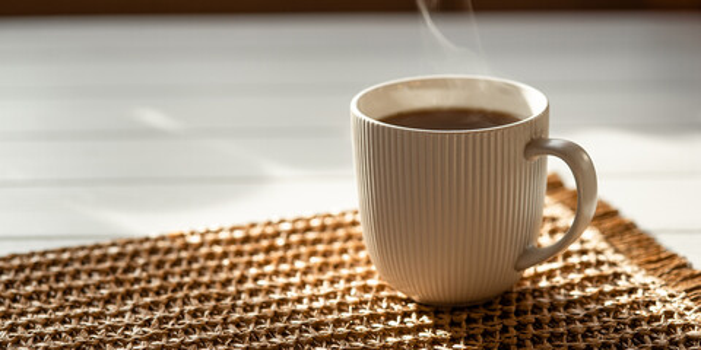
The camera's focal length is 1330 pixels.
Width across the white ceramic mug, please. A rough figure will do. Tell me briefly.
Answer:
Close to 4 inches.
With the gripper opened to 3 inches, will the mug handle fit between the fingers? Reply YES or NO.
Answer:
YES
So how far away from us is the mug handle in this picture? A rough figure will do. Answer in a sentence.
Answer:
I'd say 23 inches.
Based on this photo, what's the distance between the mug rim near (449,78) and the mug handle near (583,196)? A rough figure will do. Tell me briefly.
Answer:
Around 4 inches, point to point.
